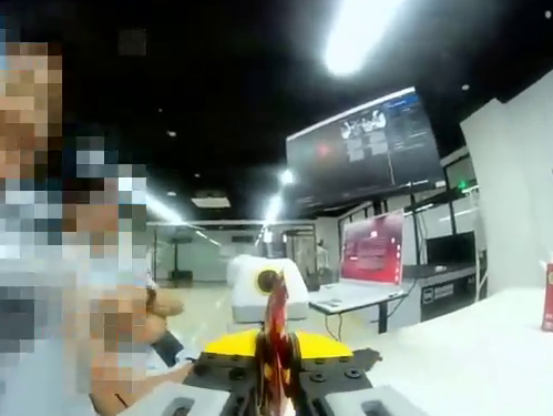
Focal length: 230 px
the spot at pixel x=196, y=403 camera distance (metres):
0.05
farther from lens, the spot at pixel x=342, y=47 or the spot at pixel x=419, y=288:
spot at pixel x=419, y=288
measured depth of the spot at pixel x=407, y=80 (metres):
1.82
